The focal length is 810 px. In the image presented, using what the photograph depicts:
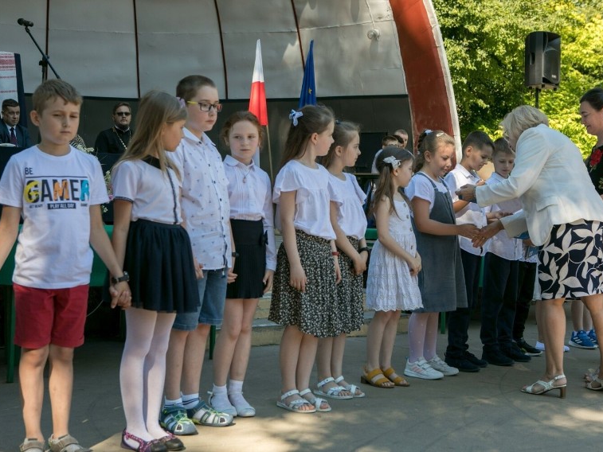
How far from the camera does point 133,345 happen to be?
138 inches

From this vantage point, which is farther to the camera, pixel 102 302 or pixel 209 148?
pixel 102 302

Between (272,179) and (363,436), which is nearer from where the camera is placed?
(363,436)

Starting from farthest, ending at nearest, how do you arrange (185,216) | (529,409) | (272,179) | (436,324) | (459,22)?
(459,22)
(272,179)
(436,324)
(529,409)
(185,216)

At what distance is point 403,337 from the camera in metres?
7.03

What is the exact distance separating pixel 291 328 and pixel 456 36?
23.4m

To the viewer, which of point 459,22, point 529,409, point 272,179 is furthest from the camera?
point 459,22

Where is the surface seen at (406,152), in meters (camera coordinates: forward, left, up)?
(5.02, -0.65, 0.46)

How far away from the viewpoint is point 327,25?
43.0ft

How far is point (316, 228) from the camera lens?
441 cm

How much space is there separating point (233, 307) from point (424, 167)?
187 centimetres

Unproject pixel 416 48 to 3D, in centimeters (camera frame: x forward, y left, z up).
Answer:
(1280, -182, 282)

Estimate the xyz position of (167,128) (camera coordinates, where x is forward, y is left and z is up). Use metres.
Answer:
(3.57, 0.59, 0.43)

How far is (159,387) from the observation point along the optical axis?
3.62 m

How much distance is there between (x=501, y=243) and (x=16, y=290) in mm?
3717

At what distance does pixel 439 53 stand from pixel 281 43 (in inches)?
101

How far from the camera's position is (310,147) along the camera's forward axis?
446 cm

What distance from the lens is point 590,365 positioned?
232 inches

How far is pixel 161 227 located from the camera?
139 inches

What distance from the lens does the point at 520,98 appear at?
27.2 m

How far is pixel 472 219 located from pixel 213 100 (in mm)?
2591

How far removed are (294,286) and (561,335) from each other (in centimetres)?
173
